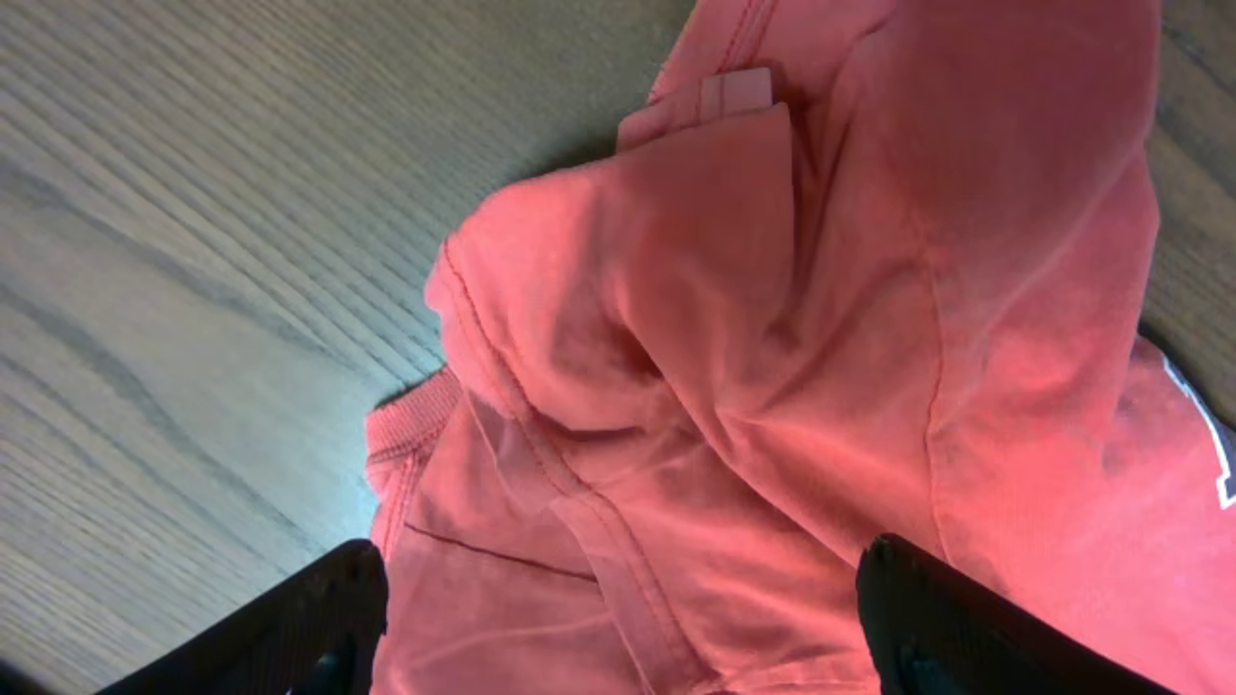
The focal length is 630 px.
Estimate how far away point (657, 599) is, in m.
0.198
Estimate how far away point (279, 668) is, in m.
0.068
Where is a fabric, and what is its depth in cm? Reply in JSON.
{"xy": [775, 331], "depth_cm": 16.9}
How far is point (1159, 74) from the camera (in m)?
0.172
